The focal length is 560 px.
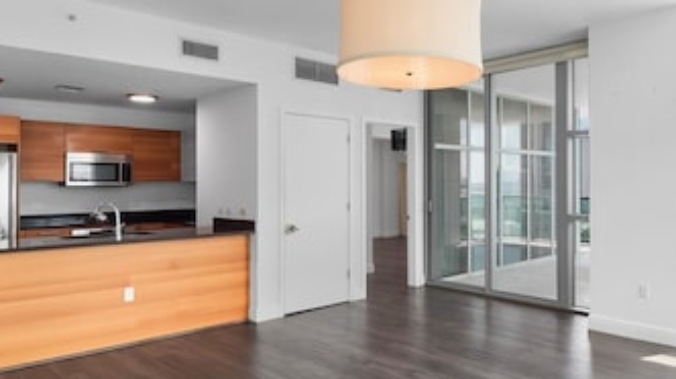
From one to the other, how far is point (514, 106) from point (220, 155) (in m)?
3.44

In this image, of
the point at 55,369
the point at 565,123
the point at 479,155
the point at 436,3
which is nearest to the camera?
the point at 436,3

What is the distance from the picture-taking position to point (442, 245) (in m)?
7.27

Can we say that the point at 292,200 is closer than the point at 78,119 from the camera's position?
Yes

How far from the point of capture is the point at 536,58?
5.89 metres

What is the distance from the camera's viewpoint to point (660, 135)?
14.7 ft

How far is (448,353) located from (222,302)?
93.0 inches

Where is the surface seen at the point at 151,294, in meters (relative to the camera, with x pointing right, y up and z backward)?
(-1.62, -0.95, -5.09)

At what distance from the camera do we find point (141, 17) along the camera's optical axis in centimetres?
496

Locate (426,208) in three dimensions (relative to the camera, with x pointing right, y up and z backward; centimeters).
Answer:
(119, -27, -726)

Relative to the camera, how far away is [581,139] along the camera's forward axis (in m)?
5.61

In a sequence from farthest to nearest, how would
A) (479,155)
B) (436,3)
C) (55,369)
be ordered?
(479,155), (55,369), (436,3)

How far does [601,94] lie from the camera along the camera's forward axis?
4.89 metres

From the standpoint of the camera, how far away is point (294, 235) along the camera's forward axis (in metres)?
5.98

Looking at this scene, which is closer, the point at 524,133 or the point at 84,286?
the point at 84,286

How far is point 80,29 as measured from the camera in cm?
465

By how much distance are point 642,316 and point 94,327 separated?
4.65 m

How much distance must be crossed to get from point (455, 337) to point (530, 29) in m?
2.93

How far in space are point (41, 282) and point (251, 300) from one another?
1886mm

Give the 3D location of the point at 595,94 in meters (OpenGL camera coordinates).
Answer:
(2.35, 0.85, -4.93)

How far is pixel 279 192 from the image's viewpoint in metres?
5.88

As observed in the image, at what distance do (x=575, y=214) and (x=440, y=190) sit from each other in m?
1.97

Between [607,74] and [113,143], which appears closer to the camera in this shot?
[607,74]
